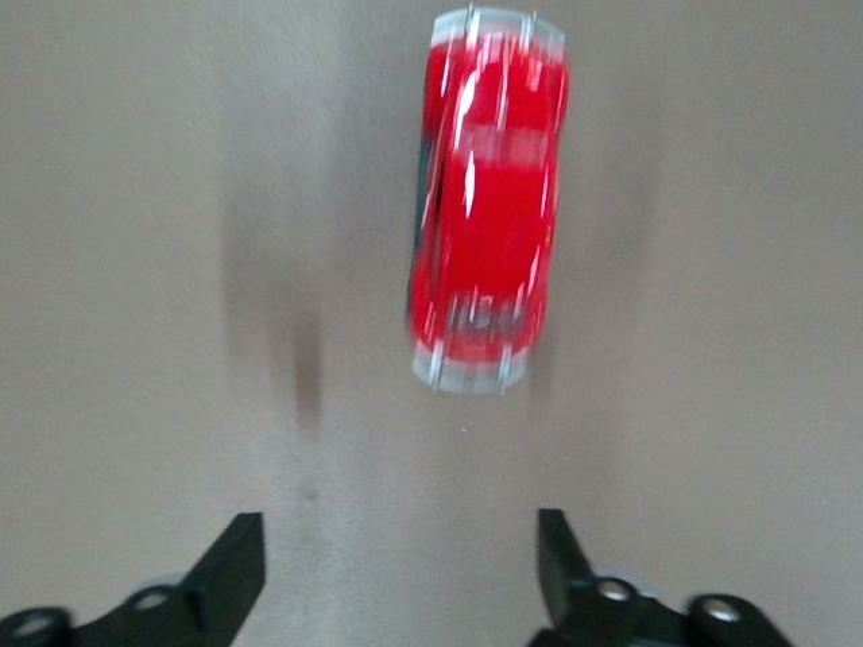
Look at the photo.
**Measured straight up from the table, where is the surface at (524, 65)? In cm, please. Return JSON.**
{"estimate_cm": 4.2}

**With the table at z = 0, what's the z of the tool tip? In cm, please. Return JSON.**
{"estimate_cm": 3.2}

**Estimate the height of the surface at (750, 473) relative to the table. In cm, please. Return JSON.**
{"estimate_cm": 0.0}

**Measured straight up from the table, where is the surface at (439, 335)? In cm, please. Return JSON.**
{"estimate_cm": 3.7}

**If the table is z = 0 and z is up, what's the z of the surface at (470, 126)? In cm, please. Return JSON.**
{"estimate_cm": 4.2}

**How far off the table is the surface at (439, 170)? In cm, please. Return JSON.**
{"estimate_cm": 3.7}

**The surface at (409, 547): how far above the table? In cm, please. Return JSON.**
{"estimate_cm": 0.0}

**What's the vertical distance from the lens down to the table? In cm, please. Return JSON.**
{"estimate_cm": 18.5}

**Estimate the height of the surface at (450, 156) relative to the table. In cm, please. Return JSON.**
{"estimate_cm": 4.1}

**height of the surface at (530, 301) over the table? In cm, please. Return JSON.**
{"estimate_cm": 4.1}

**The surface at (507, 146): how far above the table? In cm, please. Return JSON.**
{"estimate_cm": 4.4}

